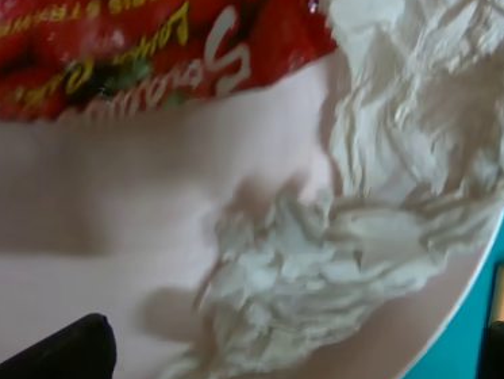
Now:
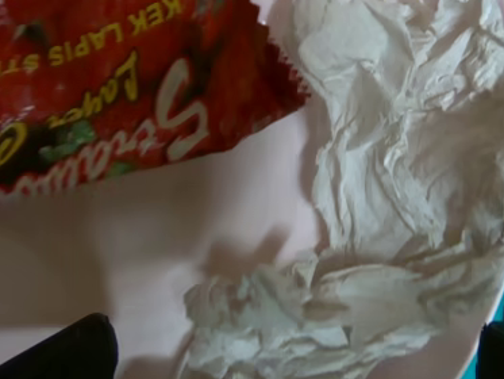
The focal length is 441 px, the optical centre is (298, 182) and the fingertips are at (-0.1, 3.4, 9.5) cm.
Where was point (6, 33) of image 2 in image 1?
out of view
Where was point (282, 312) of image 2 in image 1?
[304, 236]
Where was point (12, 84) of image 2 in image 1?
[76, 27]
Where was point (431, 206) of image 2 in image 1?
[435, 158]
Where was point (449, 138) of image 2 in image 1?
[453, 98]
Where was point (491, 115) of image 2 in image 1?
[491, 78]
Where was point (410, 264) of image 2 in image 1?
[413, 210]
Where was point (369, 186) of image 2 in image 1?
[379, 140]
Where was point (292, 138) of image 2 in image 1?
[313, 94]
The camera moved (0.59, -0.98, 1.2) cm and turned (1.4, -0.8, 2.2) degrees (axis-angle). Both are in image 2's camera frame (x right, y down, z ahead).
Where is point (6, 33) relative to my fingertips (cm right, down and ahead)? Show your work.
Match in image 1: out of view, so can't triangulate
Estimated depth ≈ 7.8 cm
Right of the camera = (x - centre x) * depth / focal length = (6 - 298) * 7.8 / 441 = -5.2 cm
Down from the camera = (y - centre y) * depth / focal length = (33 - 182) * 7.8 / 441 = -2.6 cm
Offset = (right, down, depth) - fingertips = (-5.2, -2.6, 7.8) - (-0.1, 3.4, 9.5) = (-5.1, -6.0, -1.7) cm
Between the fingers? no
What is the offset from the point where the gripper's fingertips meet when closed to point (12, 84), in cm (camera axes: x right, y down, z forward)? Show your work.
Match in image 1: (76, 27)
Lens distortion: small
With the camera's turn undone = (76, 27) rotated by (-1.4, 0.8, -2.2) degrees = (80, 48)
Parallax in x = 80 - 12 = 68 px
Pixels from centre = 80 - 298 = -218 px
Depth = (focal length * move right - pixels from centre * move ahead) / parallax = (441 * 0.59 - (-218) * 1.2) / 68 = (260.19 - (-261.6)) / 68 = 521.79 / 68 = 7.7 cm
Right of the camera = (x - centre x) * depth / focal length = (12 - 298) * 7.7 / 441 = -5.0 cm
Down from the camera = (y - centre y) * depth / focal length = (84 - 182) * 7.7 / 441 = -1.7 cm
Offset = (right, down, depth) - fingertips = (-5.0, -1.7, 7.7) - (-0.1, 3.4, 9.5) = (-4.9, -5.1, -1.8) cm
Between the fingers? no
